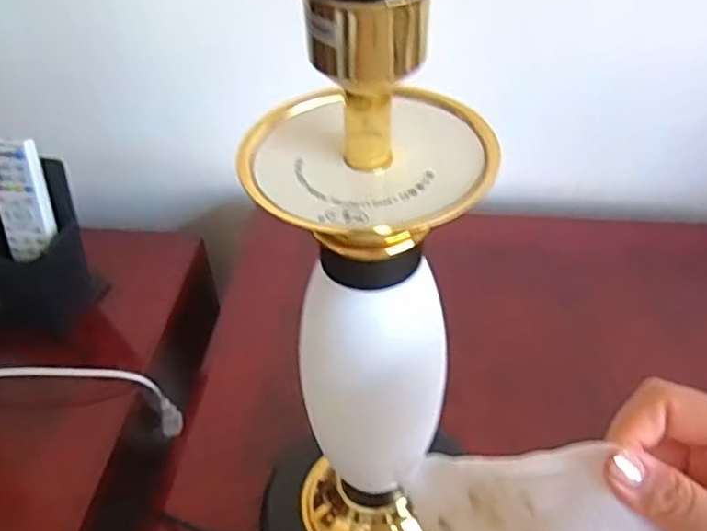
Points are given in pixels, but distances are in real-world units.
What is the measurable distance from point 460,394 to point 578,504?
335mm

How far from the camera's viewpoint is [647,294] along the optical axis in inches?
26.74

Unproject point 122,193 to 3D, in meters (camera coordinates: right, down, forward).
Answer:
(-0.306, -0.093, 0.876)

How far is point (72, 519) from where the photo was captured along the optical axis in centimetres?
54.2

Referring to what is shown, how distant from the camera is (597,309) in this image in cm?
65.9

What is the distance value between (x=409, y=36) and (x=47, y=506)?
51.0 cm

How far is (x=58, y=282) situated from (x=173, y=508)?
27.0 cm

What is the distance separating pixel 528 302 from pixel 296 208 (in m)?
0.45

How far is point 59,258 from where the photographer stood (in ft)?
2.13

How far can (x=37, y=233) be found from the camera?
0.63 meters

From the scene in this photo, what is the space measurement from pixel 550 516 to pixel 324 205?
148 mm

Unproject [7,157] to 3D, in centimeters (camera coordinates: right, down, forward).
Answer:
(-31.6, -9.7, 60.8)

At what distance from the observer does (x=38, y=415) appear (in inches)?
24.60

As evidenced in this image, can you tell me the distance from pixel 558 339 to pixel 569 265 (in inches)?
4.13

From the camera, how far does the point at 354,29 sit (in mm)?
228

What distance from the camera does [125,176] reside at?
878 millimetres

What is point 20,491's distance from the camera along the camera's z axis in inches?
22.08

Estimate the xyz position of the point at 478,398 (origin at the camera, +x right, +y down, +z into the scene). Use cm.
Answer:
(11.2, 12.0, 57.2)
